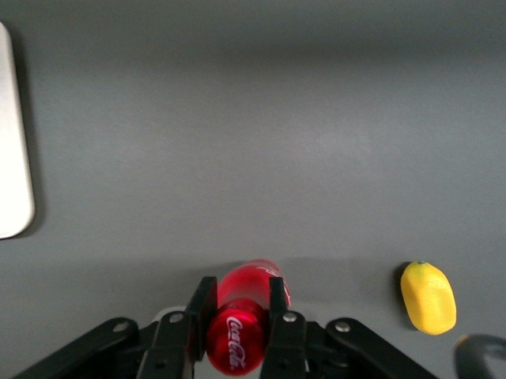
Q: how long is the thing, the yellow lemon
Measure in cm. A rough figure will do. Answer in JSON.
A: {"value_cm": 8}
Q: Which is further off, the bottle or the yellow lemon? Answer in JSON.
A: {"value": "yellow lemon"}
Q: distance the bottle at (x=238, y=332) and the yellow lemon at (x=428, y=294)
Measure in cm. A rough figure will do. Answer in JSON.
A: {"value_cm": 28}
